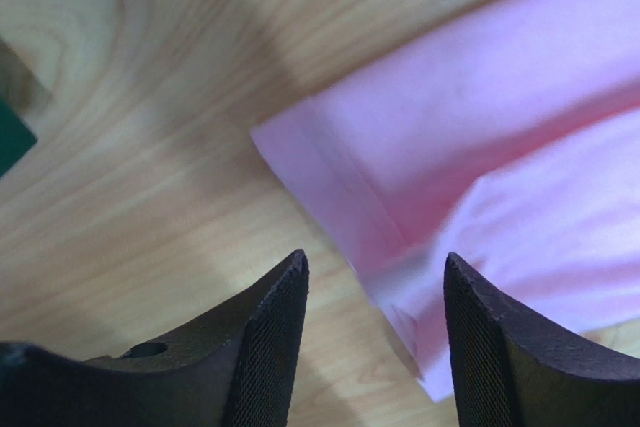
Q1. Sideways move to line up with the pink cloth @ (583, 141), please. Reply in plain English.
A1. About 77 millimeters to the right, I think.

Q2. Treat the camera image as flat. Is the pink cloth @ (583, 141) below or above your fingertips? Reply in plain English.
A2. The pink cloth @ (583, 141) appears above the fingertips in the camera image.

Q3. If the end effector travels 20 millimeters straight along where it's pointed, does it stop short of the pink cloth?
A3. yes

